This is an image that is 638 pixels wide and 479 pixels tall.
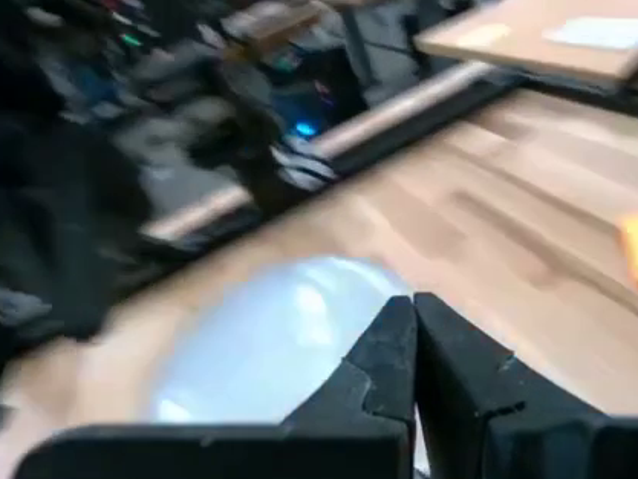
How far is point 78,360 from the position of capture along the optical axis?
55.4cm

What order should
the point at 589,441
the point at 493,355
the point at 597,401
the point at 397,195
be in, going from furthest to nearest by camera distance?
the point at 397,195
the point at 597,401
the point at 493,355
the point at 589,441

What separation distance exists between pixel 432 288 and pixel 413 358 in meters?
0.342

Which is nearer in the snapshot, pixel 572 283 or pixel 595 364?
pixel 595 364

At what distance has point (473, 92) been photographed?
2.167ft

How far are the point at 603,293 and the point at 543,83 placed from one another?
1.226 feet

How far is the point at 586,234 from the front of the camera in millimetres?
378

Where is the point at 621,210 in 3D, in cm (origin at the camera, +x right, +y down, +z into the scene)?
(24.7, -2.4, 38.3)

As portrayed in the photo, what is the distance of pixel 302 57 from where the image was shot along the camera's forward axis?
251.9cm

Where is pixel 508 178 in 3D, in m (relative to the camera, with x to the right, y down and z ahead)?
(0.193, -0.062, 0.490)

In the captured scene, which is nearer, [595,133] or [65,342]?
[595,133]

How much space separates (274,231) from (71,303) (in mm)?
437

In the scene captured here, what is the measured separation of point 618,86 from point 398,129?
271 millimetres

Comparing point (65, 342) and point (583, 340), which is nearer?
point (583, 340)

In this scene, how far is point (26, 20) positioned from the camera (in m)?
0.207

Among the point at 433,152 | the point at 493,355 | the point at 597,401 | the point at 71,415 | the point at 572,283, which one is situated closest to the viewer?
the point at 493,355

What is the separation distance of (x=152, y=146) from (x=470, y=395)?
0.200 metres

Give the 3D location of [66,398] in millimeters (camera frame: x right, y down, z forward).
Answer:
(-240, 153, 503)

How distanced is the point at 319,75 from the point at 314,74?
2.5cm

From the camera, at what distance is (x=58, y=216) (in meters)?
0.190

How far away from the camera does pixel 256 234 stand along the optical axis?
0.621 meters

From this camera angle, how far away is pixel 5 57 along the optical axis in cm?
19.7

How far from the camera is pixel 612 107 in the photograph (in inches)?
19.86
